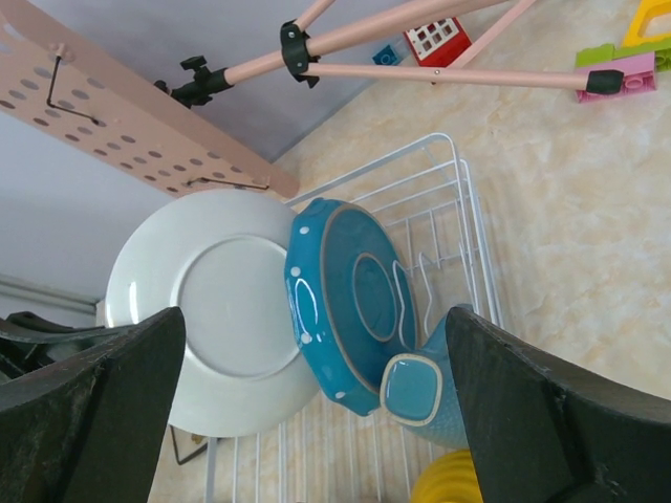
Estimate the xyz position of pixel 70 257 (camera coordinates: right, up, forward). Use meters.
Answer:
(-0.521, -0.011, 0.876)

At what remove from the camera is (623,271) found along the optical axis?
0.387 meters

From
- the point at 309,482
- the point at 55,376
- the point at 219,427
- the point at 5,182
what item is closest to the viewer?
the point at 55,376

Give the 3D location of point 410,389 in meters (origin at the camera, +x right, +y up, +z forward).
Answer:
(0.054, -0.100, 0.330)

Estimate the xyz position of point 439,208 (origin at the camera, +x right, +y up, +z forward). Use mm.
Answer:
(117, 49, 514)

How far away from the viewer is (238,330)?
0.337m

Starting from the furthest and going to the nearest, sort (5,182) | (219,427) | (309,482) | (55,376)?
(5,182) → (309,482) → (219,427) → (55,376)

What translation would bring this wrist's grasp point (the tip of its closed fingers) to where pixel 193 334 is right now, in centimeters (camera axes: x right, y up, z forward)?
(-9.5, -3.8, 17.2)

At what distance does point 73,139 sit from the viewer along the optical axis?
0.650 metres

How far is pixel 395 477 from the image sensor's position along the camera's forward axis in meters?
0.448

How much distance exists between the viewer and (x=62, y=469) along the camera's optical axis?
0.251ft

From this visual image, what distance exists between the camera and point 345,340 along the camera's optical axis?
1.103ft

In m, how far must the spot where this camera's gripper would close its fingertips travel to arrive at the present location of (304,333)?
0.182

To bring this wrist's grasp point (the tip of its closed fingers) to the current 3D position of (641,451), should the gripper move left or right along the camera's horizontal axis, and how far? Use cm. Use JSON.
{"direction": "right", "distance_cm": 4.7}

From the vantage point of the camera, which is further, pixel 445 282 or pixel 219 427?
pixel 445 282

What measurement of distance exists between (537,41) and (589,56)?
9.2cm

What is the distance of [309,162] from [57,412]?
0.634 m

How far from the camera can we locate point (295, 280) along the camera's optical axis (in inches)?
13.08

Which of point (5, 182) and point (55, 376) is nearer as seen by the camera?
point (55, 376)

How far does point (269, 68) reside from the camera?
0.522 m

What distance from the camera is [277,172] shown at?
651mm

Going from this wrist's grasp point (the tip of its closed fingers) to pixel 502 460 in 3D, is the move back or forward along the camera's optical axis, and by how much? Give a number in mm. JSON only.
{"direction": "back", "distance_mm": 45}

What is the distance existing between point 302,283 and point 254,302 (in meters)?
0.044

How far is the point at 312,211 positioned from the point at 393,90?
0.332 metres

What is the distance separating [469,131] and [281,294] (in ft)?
1.034

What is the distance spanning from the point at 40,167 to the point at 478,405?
0.780 m

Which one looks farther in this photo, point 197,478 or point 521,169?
point 197,478
